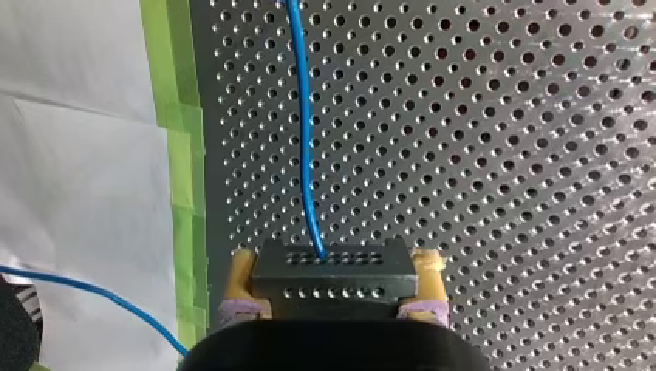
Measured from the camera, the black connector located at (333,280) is 4.2 inches away.
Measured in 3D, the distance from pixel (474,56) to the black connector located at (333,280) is 10.9 inches.
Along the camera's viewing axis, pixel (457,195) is 14.7 inches out.
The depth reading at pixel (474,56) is 13.1 inches.
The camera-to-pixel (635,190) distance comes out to 13.0 inches.
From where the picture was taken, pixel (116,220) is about 20.1 inches away.
